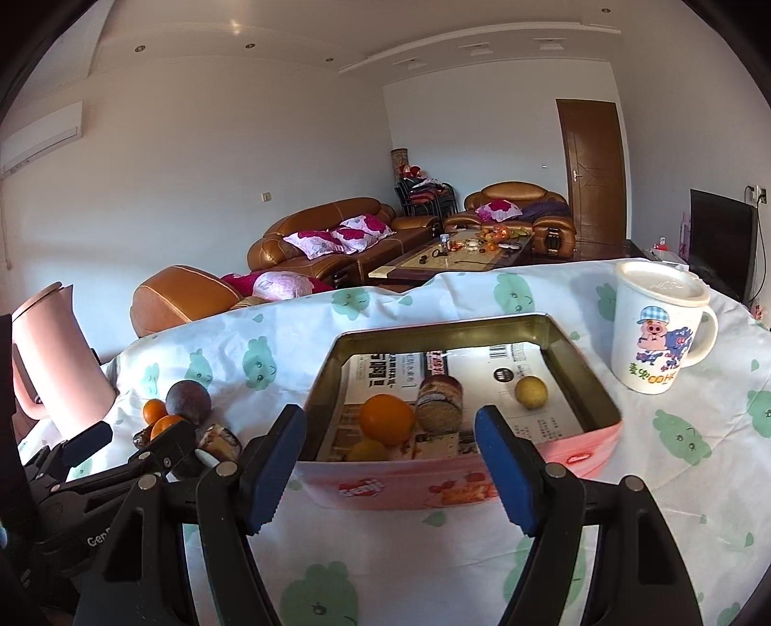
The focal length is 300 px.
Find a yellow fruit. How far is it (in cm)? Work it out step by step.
Location: (367, 449)
Edge pixels: (350, 450), (387, 450)
Size in the image = 387 - 350 = 37 px
Real size ≈ 2.3 cm
Distance from the camera = focal length · real size / size in the image = 300 · 2.3 / 37 = 18.6 cm
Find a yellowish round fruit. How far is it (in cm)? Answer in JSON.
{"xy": [531, 392], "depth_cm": 20.3}
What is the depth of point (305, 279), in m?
1.462
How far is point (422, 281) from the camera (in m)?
1.538
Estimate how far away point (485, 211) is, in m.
3.219
